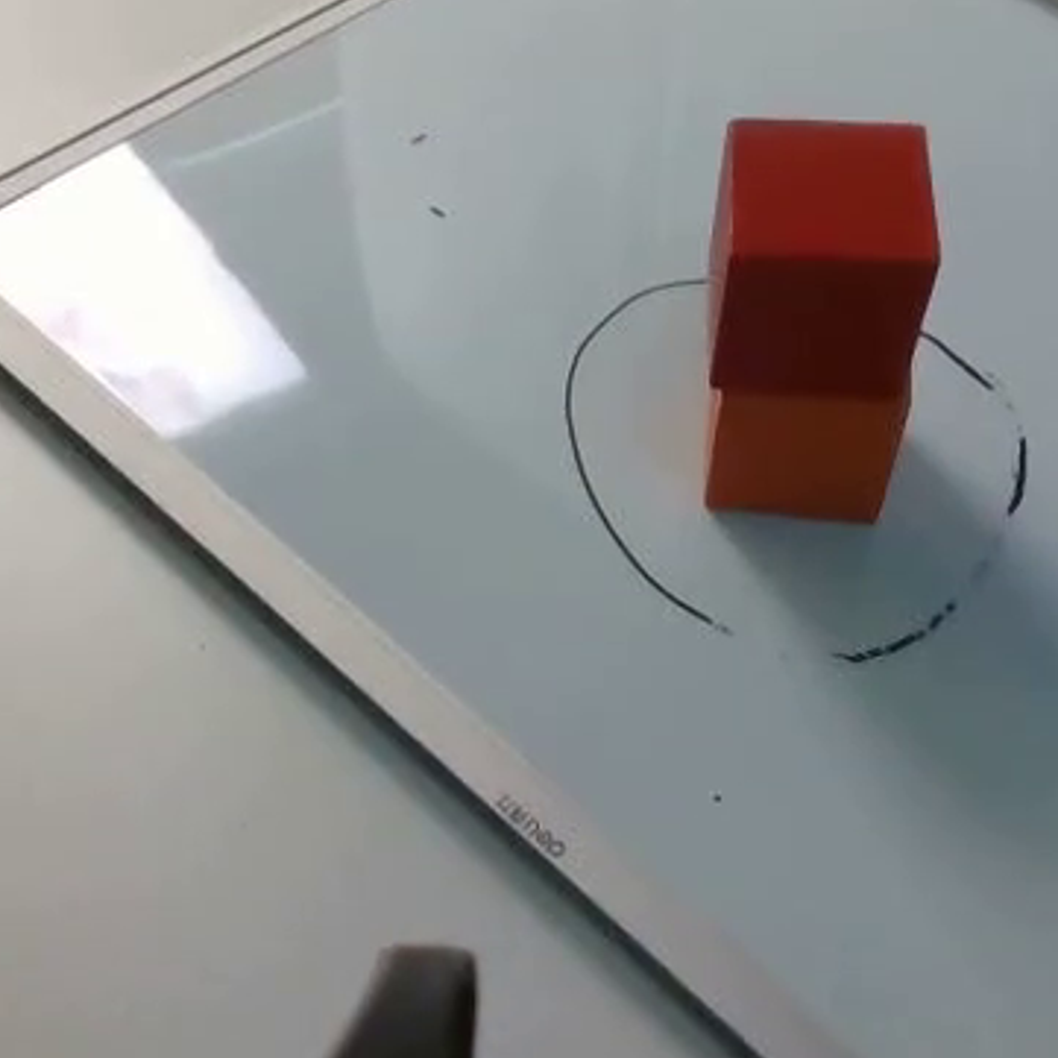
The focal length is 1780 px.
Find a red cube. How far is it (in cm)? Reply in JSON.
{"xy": [825, 232], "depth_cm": 42.5}
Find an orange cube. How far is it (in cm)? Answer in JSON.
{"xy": [813, 458], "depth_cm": 47.9}
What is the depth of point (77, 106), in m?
0.615
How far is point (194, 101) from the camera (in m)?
0.611
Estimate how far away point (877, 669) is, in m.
0.470
